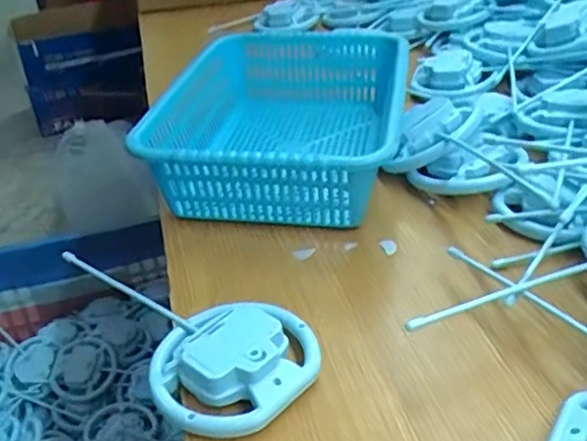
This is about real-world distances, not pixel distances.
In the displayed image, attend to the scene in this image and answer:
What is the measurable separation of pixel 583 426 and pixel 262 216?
304 mm

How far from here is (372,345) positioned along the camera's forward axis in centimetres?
43.0

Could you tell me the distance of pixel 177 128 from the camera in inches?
23.84

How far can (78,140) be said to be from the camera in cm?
185.1

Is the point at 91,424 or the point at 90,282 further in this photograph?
the point at 90,282

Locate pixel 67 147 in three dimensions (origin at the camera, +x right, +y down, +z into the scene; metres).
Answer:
(-0.679, -0.218, 1.875)

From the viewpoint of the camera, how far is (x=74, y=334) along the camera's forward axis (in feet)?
3.673

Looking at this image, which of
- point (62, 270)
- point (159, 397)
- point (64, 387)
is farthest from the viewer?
point (62, 270)

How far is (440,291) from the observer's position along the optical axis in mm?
465

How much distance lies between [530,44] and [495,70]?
49 millimetres

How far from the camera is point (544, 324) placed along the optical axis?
0.419m

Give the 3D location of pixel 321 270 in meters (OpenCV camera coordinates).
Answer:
(0.022, 0.040, 0.500)

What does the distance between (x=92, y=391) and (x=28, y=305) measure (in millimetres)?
266

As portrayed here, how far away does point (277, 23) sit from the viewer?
3.428ft

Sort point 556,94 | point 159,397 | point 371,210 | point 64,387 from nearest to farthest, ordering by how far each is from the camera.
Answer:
point 159,397 < point 371,210 < point 556,94 < point 64,387

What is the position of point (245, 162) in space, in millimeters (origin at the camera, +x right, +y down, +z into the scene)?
(-37, -46, 488)

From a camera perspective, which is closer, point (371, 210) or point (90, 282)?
point (371, 210)

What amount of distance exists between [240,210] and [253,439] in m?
0.232

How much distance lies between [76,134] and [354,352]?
5.491 feet

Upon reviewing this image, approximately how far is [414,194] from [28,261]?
81.6 cm

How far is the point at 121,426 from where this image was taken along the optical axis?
0.961 m

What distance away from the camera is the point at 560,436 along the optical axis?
328mm

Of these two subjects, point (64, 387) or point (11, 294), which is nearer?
point (64, 387)
